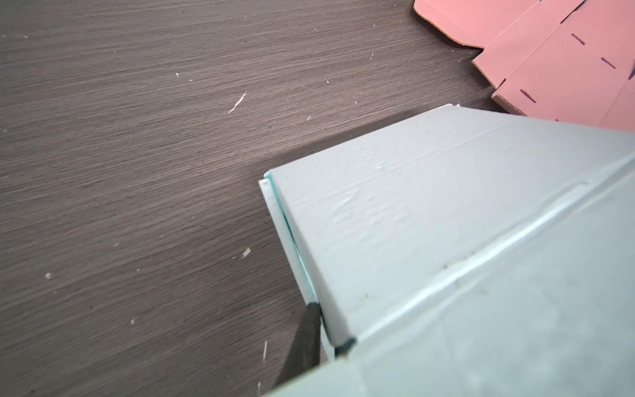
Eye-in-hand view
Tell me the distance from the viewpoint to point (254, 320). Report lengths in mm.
142 mm.
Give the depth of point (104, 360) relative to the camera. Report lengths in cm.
12.6 cm.
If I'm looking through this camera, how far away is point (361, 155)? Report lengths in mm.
141 mm.
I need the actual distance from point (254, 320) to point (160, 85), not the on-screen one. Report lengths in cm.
18.8 cm.
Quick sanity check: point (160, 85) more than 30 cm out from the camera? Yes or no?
No.
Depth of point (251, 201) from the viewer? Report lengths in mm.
165 mm.
